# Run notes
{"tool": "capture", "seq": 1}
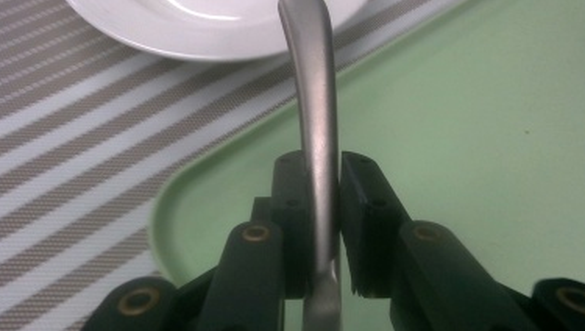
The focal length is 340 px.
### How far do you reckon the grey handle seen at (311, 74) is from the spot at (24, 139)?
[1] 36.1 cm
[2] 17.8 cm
[2]

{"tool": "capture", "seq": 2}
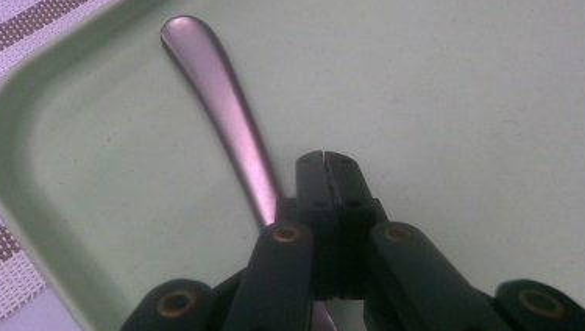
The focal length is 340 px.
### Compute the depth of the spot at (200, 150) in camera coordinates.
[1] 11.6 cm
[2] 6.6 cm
[1]

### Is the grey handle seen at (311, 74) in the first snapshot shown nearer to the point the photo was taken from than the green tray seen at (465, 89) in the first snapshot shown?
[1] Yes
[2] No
[1]

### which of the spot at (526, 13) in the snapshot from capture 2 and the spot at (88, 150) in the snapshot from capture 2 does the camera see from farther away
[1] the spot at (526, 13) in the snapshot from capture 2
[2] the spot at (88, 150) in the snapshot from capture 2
[1]

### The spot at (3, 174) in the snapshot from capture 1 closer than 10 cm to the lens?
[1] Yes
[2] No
[2]

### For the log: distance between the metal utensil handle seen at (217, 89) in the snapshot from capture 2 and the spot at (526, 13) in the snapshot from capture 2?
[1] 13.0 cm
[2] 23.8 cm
[1]

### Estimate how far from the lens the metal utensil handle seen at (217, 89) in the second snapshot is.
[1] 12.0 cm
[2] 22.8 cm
[1]

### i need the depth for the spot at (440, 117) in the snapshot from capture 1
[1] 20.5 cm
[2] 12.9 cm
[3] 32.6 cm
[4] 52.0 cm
[1]

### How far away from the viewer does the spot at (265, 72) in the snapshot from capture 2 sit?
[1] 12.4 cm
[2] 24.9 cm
[1]

